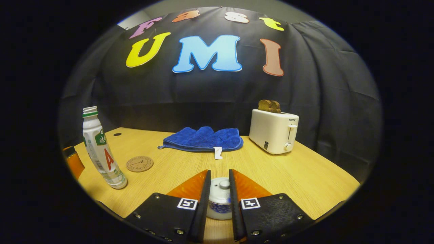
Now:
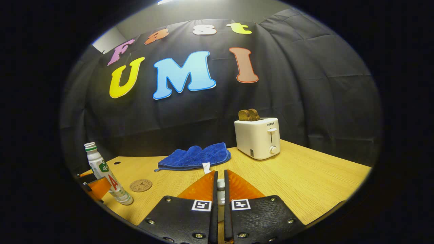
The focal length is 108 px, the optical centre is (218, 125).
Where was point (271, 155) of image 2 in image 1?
[284, 151]
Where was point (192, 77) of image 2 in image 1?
[218, 57]
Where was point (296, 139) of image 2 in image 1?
[306, 142]
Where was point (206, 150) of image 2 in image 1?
[219, 133]
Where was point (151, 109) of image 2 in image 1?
[168, 82]
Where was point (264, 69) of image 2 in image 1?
[290, 66]
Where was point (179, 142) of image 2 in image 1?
[190, 121]
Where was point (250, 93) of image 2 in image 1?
[273, 86]
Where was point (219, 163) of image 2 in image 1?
[231, 150]
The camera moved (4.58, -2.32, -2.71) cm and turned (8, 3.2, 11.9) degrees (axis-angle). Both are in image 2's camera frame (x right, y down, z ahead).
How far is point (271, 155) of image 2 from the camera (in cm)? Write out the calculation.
Same point in image 1: (284, 151)
Lens distortion: too large to triangulate
Depth by eye ≈ 36.6 cm
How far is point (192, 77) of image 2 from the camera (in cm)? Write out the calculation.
Same point in image 1: (218, 57)
Lens distortion: too large to triangulate
Depth by eye ≈ 57.2 cm
